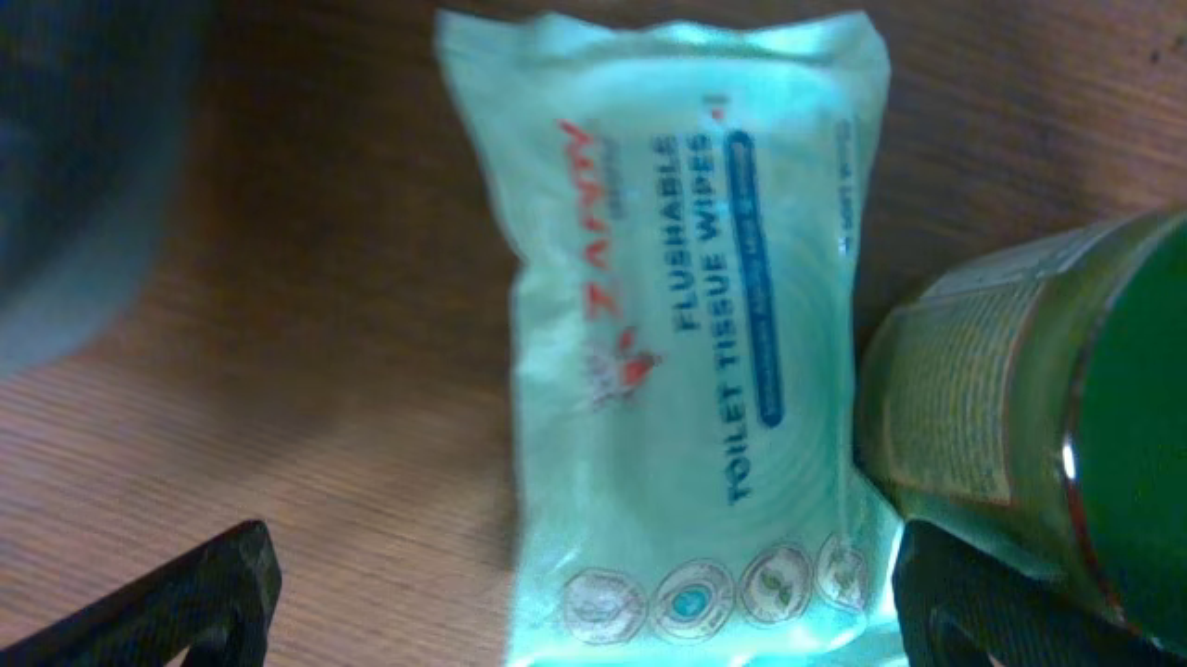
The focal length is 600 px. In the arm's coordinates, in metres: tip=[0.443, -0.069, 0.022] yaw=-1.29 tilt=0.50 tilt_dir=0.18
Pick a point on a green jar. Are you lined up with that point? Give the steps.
Green jar: pixel (1024, 397)
Going straight down, the gripper lands at: (586, 549)
Gap right in the picture ≈ 0.053 m
Gap up in the picture ≈ 0.026 m
Picture right, in the arm's axes = (cos(yaw), sin(yaw)) = (cos(-1.29), sin(-1.29)) = (0.277, -0.961)
Picture up, in the arm's axes = (-sin(yaw), cos(yaw)) = (0.961, 0.277)
Move = gap right × picture right + gap up × picture up = 0.053 × (0.277, -0.961) + 0.026 × (0.961, 0.277) = (0.040, -0.044) m
Goal = tip + move = (0.443, -0.069) + (0.040, -0.044) = (0.483, -0.113) m
Distance to move = √(0.040² + (-0.044)²) = 0.059 m
Lined up (within 0.02 m)? 0.059 ≥ 0.02, so no
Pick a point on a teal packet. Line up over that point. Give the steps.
Teal packet: pixel (674, 138)
Going straight down, the gripper lands at: (586, 549)
Gap right in the picture ≈ 0.013 m
Gap up in the picture ≈ 0.067 m
Picture right, in the arm's axes = (cos(yaw), sin(yaw)) = (cos(-1.29), sin(-1.29)) = (0.277, -0.961)
Picture up, in the arm's axes = (-sin(yaw), cos(yaw)) = (0.961, 0.277)
Move = gap right × picture right + gap up × picture up = 0.013 × (0.277, -0.961) + 0.067 × (0.961, 0.277) = (0.068, 0.006) m
Goal = tip + move = (0.443, -0.069) + (0.068, 0.006) = (0.511, -0.063) m
Distance to move = √(0.068² + 0.006²) = 0.068 m
Already lined up (within 0.02 m)? 0.068 ≥ 0.02, so no
